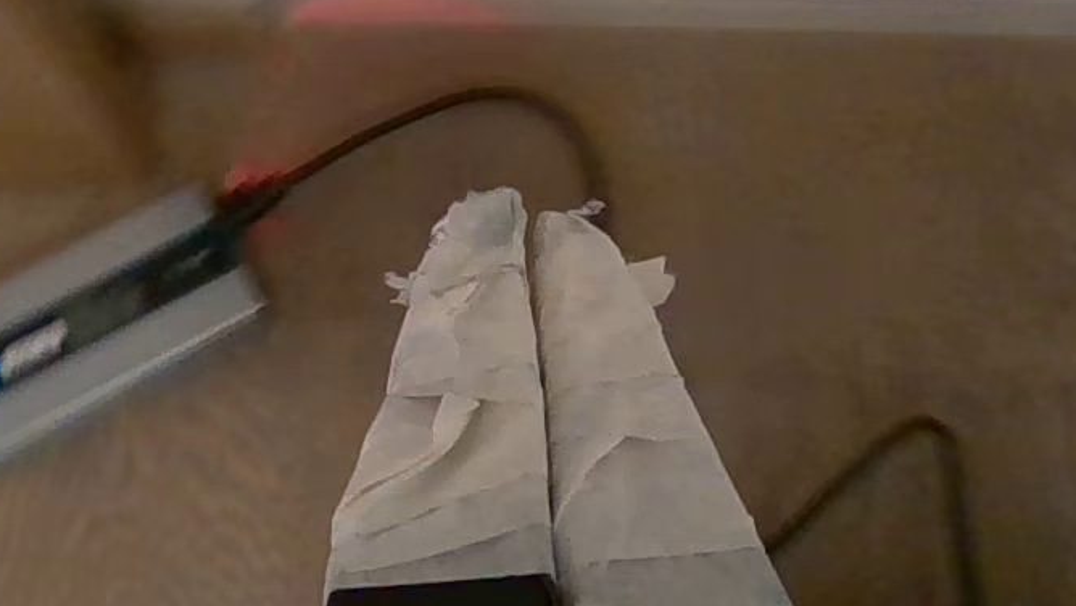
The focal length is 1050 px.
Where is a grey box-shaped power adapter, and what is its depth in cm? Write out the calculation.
Position in the image: (126, 303)
Edges: (48, 258), (121, 394)
Size in pixels = √((121 - 48)² + (394 - 258)²) = 154 px
Physical size ≈ 10.3 cm
Depth = focal length · physical size / size in pixels = 1050 · 10.3 / 154 = 70.2 cm
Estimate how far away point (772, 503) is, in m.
0.706
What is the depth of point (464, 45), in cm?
77.2
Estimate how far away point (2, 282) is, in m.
0.679
